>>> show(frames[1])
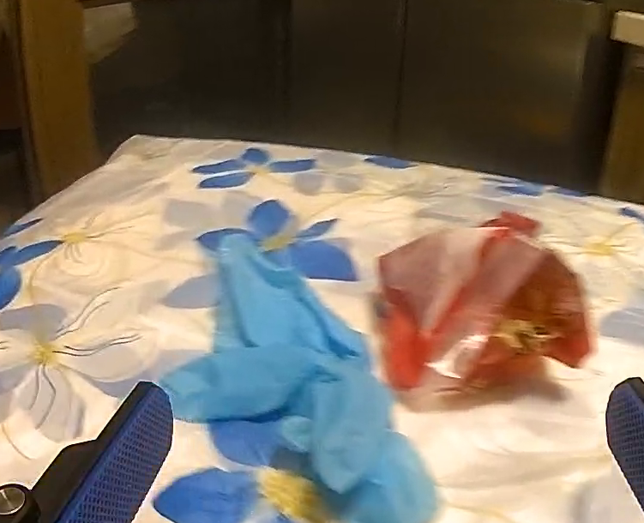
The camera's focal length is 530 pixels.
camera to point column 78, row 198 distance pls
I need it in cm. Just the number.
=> 40.3
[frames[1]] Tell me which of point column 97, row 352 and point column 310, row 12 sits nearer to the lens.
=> point column 97, row 352
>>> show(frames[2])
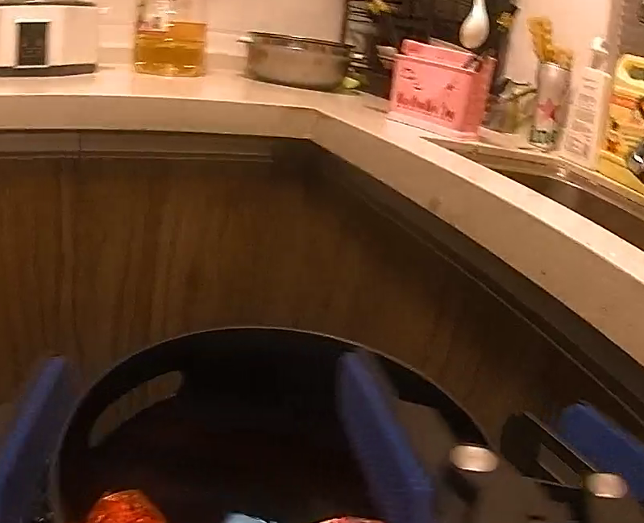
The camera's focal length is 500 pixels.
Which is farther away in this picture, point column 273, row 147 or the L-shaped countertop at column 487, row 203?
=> point column 273, row 147
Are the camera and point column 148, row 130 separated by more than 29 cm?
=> yes
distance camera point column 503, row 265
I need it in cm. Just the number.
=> 44.6
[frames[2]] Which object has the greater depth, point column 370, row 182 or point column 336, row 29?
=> point column 336, row 29
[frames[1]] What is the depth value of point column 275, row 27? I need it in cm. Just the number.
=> 119.8
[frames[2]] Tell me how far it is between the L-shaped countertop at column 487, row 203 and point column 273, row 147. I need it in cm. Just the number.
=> 41.2
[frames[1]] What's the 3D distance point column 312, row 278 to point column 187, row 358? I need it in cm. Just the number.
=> 8.9
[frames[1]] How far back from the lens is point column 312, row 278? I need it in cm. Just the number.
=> 29.6
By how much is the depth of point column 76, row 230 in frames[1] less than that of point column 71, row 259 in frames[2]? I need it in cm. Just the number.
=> 34.4
